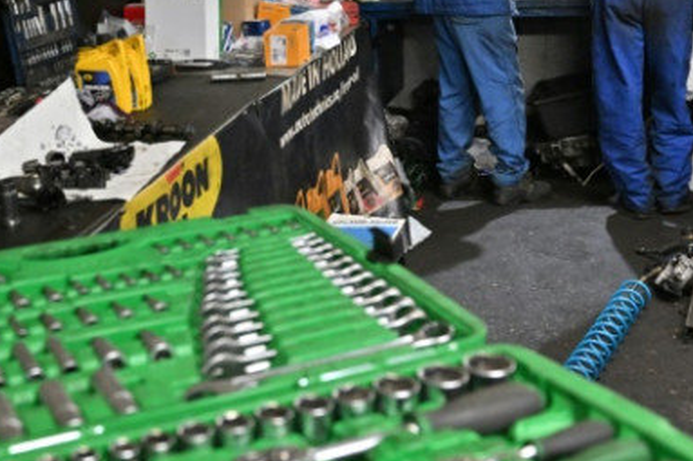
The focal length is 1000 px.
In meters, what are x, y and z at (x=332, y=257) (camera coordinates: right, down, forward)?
(-0.02, 0.03, 1.22)

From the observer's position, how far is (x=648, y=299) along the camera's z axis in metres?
3.43

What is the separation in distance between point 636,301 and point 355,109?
1.53 metres

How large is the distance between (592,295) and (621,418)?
2.83m

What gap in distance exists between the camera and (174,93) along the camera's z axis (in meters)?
3.03

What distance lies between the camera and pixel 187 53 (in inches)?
136

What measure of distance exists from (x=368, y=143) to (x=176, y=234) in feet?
10.6

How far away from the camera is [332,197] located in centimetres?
388

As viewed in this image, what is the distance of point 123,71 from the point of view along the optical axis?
107 inches

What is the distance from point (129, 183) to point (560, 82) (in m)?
3.68

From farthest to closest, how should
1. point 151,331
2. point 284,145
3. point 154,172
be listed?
point 284,145, point 154,172, point 151,331

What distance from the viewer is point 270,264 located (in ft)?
3.89

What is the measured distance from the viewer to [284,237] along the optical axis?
1.29 m

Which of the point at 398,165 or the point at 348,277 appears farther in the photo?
the point at 398,165

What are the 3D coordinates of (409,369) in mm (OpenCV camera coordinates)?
(57, 127, 936)

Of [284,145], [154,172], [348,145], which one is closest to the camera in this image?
[154,172]

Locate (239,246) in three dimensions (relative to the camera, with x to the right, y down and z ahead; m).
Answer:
(-0.13, 0.02, 1.26)

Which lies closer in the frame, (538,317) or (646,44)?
(538,317)

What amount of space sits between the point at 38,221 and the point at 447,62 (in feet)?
10.1

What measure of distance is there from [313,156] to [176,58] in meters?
0.61

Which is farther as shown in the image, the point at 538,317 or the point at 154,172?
the point at 538,317

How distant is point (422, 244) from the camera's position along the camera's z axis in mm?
4165

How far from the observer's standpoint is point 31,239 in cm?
178
